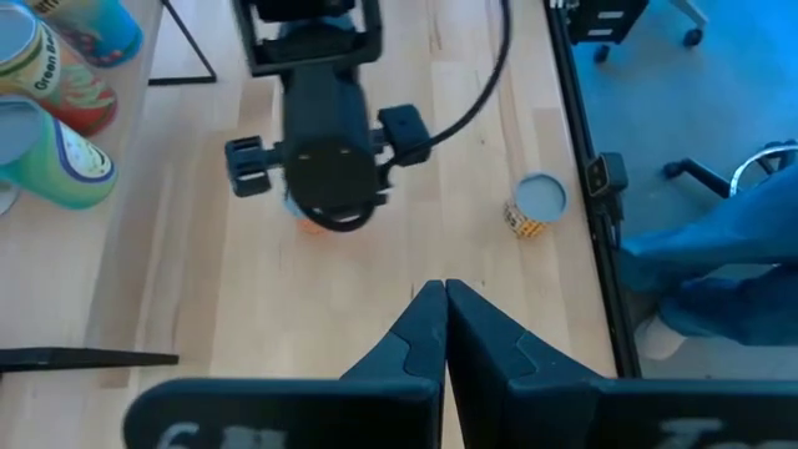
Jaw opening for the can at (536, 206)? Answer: 8.0 cm
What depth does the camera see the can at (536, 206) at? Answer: 48.3 cm
